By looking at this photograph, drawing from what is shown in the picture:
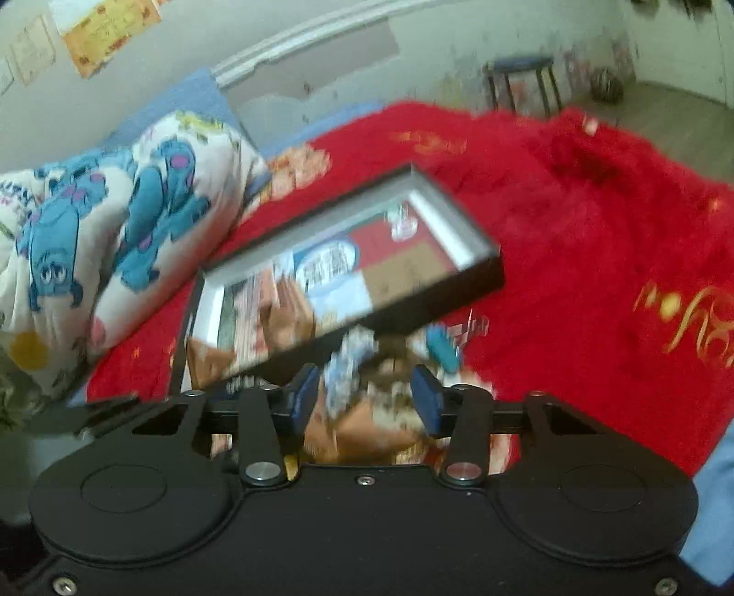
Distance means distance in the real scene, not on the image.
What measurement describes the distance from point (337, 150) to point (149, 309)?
0.481m

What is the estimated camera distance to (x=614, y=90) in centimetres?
140.4

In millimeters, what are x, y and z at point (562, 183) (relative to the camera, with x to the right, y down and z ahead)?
(221, -117, 324)

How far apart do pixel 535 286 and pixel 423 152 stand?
0.325 meters

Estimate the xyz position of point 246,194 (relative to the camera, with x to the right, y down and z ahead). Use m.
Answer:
(-0.246, -0.193, 0.658)

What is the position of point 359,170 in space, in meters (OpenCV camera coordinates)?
(-0.009, -0.196, 0.545)

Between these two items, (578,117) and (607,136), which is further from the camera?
(578,117)

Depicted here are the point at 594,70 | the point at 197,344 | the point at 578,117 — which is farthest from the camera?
the point at 594,70

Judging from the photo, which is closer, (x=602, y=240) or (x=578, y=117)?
(x=602, y=240)

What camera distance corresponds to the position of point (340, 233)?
0.413 m

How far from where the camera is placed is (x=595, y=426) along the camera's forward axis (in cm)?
6.3

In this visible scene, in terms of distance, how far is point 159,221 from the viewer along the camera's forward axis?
48.1 centimetres

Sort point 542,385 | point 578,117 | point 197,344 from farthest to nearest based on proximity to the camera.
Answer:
point 578,117 > point 197,344 > point 542,385

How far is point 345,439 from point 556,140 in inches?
16.27

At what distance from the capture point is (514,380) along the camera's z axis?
199 millimetres

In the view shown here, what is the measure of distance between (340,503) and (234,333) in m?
0.341

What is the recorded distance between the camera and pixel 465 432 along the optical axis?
0.069 meters

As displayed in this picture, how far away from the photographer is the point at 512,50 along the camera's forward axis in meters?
1.305

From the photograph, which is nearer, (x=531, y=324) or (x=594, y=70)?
(x=531, y=324)

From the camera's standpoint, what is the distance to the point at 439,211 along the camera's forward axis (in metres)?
0.362

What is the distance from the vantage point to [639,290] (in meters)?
0.188

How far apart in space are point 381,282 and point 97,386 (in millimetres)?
430

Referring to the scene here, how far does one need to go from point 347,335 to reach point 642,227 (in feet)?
0.894
